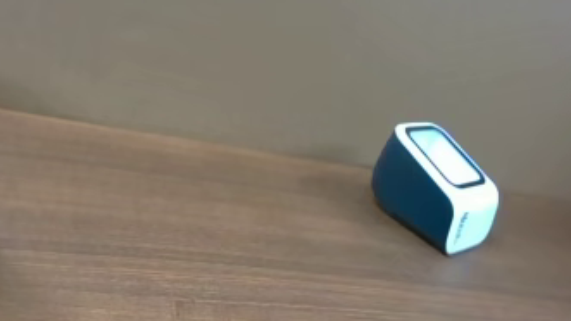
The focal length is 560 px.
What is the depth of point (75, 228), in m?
0.433
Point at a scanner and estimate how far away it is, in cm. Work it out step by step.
Position in the image: (439, 188)
Edge pixels: (382, 148), (492, 225)
Apparent size = √((492 - 382)² + (225 - 148)²) = 134 px
True size ≈ 13.4 cm
Depth = focal length × true size / apparent size = 560 × 13.4 / 134 = 56.0 cm
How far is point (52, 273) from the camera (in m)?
0.381
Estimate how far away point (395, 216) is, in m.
0.581
